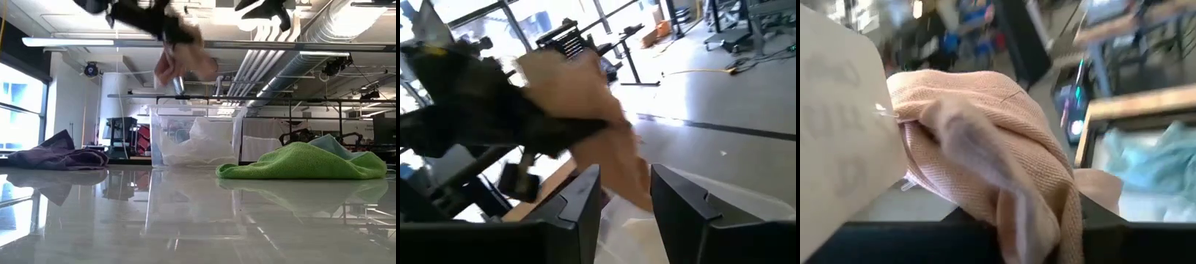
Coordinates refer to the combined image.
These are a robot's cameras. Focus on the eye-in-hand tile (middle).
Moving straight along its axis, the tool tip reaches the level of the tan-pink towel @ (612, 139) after 13.7 cm.
